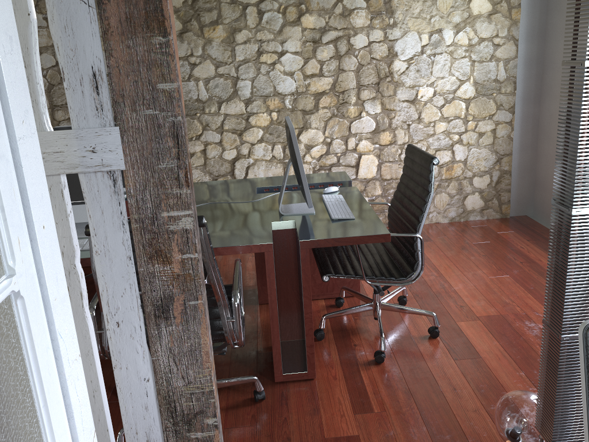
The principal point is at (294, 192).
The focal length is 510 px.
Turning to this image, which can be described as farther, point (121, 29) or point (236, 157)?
point (236, 157)

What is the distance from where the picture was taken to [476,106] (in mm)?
4344

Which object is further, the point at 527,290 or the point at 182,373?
the point at 527,290

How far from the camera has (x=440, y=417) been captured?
2.21 metres

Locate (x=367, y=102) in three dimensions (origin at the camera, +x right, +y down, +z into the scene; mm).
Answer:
(614, -756, 4265)

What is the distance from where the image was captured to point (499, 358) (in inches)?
102

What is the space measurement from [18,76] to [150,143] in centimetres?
41

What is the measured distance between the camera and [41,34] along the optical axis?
13.0 ft

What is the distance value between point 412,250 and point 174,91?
5.42 feet

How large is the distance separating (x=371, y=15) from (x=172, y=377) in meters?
3.36

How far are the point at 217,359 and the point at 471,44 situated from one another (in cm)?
320

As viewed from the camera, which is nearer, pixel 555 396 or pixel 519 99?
pixel 555 396

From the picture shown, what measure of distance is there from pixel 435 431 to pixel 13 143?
1.94 metres

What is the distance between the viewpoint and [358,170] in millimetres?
4422

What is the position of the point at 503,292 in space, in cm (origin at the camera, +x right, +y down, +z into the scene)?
(134, 64, 326)

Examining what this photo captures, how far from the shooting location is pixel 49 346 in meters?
1.09

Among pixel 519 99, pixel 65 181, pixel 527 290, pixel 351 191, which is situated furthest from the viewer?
pixel 519 99

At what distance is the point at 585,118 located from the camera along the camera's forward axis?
1.35 meters

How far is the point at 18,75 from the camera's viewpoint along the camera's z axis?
1.02 m

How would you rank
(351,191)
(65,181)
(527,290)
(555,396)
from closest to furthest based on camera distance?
(65,181)
(555,396)
(351,191)
(527,290)

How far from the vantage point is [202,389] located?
1.60m

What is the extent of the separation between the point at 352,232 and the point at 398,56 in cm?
232

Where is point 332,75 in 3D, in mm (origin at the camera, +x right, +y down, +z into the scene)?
(316, -965, 4207)
